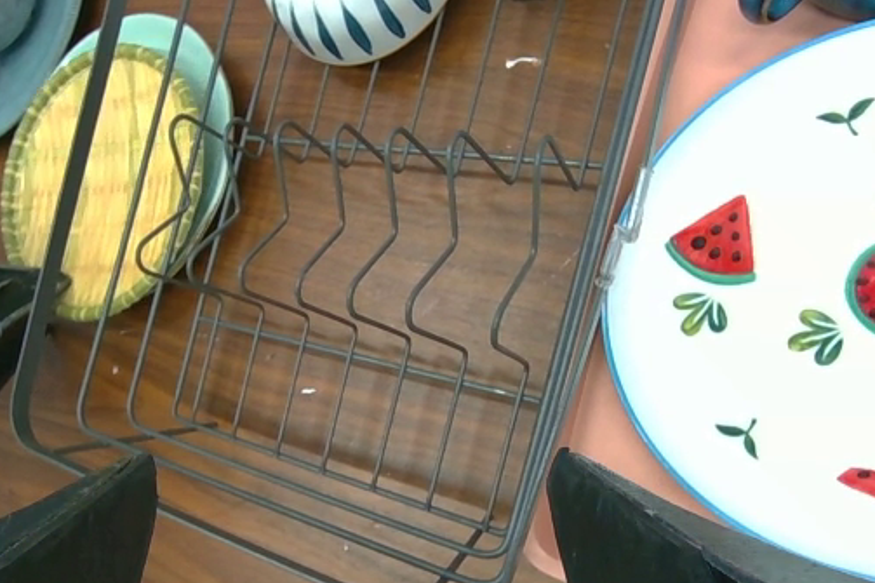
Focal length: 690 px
Q: Would a person carrying the white fruit-patterned plate seen at 754,298 over to the yellow textured plate seen at 42,141 have to move it toward the right or the left side of the photo?
A: Left.
Q: Is the dish rack seen at 345,388 more than 600mm distant from the gripper fingertips along a straight line?
A: No.
Q: Moving the gripper 230mm ahead, are its fingertips carried past the white fruit-patterned plate seen at 754,298?
A: Yes.
Q: The white fruit-patterned plate seen at 754,298 is staying where it is; to get the yellow textured plate seen at 42,141 there, must it go farther from the camera or closer to it?
A: Closer.
